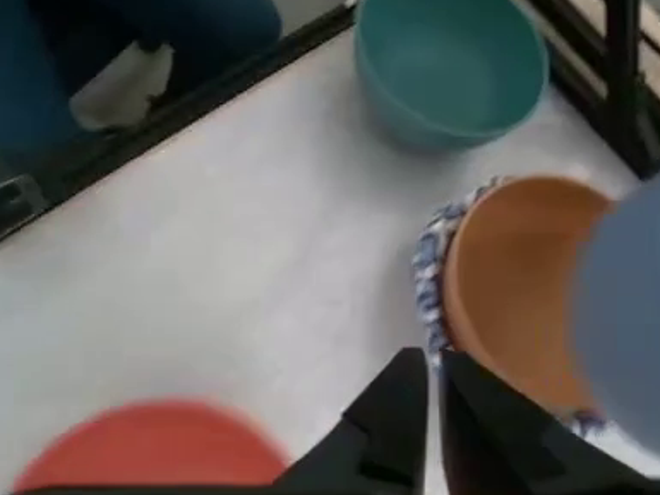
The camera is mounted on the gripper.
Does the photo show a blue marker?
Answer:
No
Does this frame include the orange bowl?
Answer:
Yes
